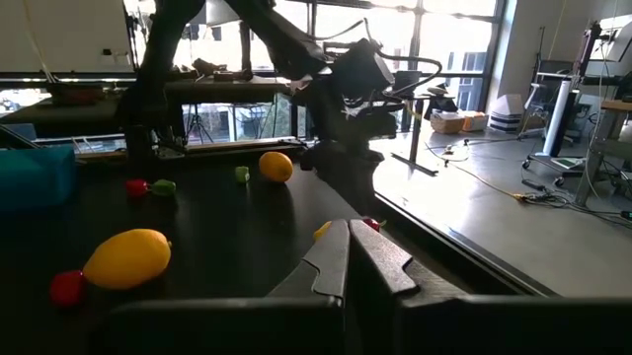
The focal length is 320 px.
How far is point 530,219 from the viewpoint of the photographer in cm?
242.6

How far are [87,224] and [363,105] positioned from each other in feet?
1.426

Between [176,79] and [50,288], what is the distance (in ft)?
2.849

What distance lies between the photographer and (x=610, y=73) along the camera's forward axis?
105.60 inches

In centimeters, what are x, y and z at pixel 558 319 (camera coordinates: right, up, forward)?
(2.6, -1.6, 3.5)

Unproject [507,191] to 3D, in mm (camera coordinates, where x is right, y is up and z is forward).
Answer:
(1683, -116, 2896)

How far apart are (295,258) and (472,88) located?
5.471 metres

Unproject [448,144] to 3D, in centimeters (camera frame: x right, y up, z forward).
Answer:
(175.6, 48.0, 442.9)

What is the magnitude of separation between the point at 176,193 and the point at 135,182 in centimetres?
6.9

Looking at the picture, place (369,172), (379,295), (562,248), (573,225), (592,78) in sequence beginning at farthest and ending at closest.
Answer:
(592,78) > (573,225) > (562,248) > (369,172) > (379,295)

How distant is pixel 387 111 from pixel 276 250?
23.7 cm

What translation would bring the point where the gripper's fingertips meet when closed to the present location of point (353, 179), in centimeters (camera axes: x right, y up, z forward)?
(3.1, 1.7, 32.2)

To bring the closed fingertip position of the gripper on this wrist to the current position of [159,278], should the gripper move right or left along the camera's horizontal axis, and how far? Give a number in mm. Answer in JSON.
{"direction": "left", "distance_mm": 190}

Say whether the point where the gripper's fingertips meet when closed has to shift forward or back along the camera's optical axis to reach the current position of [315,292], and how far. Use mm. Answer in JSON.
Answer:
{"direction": "back", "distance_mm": 49}

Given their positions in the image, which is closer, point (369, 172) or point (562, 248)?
point (369, 172)

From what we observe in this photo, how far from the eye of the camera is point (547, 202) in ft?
8.922

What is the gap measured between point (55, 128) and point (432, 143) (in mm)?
4215

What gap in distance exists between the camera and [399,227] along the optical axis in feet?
1.564

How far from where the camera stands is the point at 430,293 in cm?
6.0

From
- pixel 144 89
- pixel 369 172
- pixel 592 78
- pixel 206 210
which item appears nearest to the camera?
pixel 369 172

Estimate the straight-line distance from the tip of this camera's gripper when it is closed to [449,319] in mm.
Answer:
69

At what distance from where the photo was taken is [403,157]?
3.734 metres

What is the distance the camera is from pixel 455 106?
4935mm

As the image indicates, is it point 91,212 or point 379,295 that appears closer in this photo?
point 379,295

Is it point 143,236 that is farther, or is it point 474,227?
point 474,227

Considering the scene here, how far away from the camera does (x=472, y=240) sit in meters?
2.133

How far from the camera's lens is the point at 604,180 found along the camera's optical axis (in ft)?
9.191
